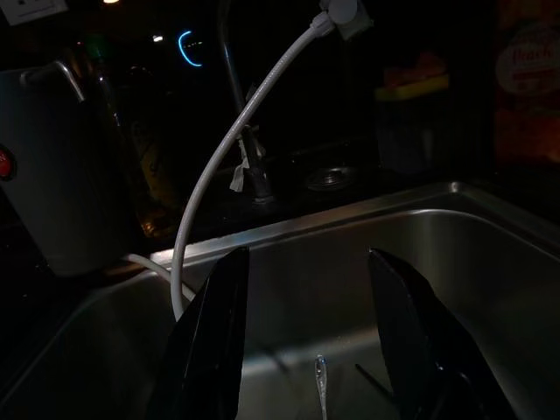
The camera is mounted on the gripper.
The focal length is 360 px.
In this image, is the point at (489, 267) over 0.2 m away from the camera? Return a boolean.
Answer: true
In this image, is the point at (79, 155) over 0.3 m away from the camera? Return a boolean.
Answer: true
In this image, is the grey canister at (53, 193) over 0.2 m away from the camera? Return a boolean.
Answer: true
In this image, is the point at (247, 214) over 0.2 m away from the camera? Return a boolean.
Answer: true
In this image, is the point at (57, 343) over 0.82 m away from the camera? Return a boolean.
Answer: false
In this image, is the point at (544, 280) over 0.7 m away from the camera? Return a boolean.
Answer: false
